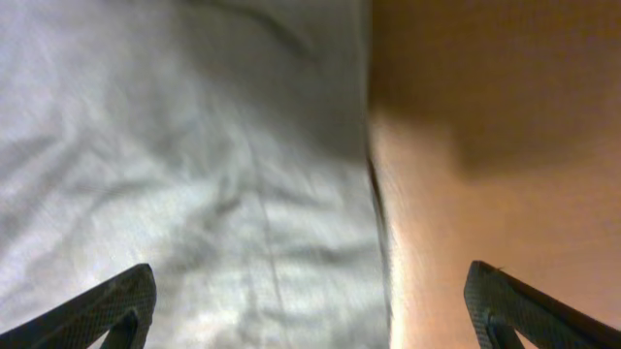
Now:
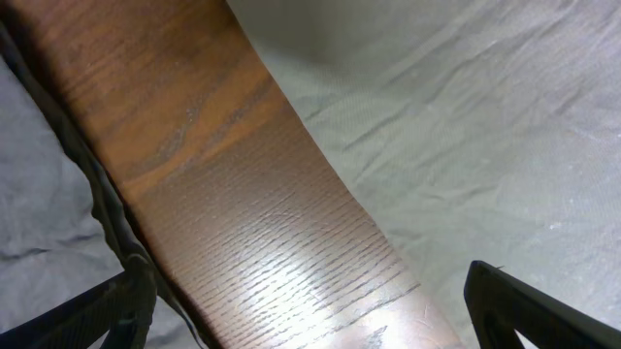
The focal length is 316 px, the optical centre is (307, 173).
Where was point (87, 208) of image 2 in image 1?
out of view
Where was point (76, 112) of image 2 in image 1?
out of view
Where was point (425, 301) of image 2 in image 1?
out of view
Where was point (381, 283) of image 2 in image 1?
out of view
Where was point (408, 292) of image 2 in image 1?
out of view
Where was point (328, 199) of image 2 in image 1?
out of view
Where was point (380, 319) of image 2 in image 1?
out of view
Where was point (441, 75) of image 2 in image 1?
out of view
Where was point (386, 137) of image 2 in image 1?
out of view
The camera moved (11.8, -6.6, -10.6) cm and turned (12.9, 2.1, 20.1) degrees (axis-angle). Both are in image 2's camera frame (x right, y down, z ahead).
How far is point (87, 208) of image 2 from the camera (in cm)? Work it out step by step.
Same point in image 1: out of view, so can't triangulate
Estimated depth ≈ 21.4 cm
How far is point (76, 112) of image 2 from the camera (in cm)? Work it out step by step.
Same point in image 1: out of view, so can't triangulate
Estimated depth ≈ 20.3 cm
